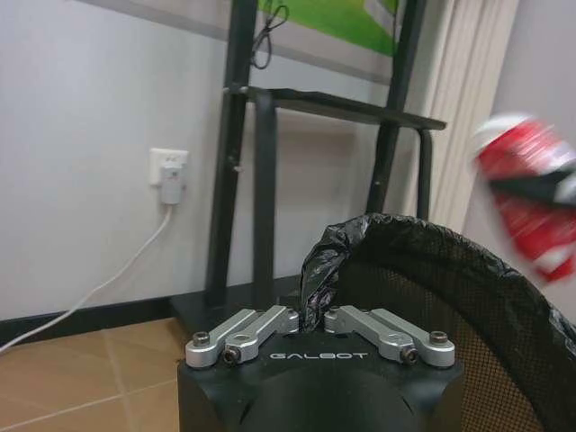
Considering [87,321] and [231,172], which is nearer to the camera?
[231,172]

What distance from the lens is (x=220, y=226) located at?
0.78 metres

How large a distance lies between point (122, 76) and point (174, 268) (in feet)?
1.49

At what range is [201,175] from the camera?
33.93 inches

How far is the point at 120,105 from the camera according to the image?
0.72m

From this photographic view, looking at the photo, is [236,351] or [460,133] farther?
[460,133]

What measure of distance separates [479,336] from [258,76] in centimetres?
78.2

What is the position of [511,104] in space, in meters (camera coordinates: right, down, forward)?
(0.761, -0.398, 1.203)

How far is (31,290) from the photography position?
2.386 ft

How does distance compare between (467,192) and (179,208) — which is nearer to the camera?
(179,208)

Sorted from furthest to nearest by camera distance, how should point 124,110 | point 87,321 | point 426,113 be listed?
point 426,113 → point 87,321 → point 124,110

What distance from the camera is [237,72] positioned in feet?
2.27

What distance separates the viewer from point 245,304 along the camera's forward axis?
0.86 m

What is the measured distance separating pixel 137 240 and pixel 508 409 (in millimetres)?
771

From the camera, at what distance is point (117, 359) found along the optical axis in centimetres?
74.2

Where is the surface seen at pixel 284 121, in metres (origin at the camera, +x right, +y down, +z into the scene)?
(-0.014, -0.267, 0.946)

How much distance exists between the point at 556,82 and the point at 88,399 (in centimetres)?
149.8

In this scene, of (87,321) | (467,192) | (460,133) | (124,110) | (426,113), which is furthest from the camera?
(467,192)

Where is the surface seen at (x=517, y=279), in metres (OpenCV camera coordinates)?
(0.164, 0.042, 0.252)

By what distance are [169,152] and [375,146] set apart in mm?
593

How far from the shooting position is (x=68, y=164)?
2.301 ft

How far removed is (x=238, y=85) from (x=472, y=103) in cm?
85.5

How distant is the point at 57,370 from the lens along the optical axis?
0.69 m
